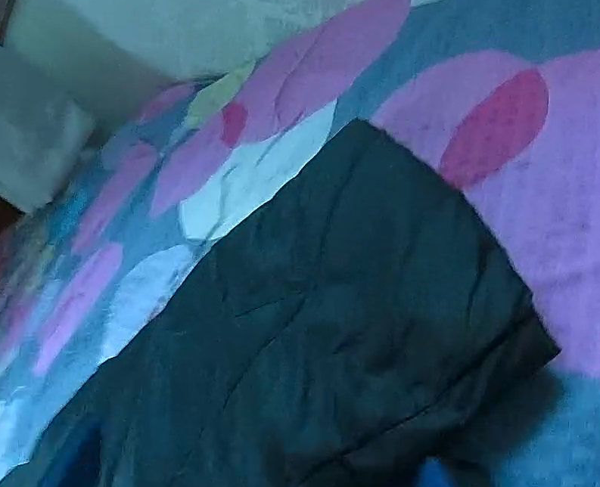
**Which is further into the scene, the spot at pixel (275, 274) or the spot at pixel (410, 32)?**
spot at pixel (410, 32)

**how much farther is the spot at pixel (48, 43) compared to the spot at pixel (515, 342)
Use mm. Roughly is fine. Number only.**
423

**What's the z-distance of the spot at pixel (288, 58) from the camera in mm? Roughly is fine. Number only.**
323

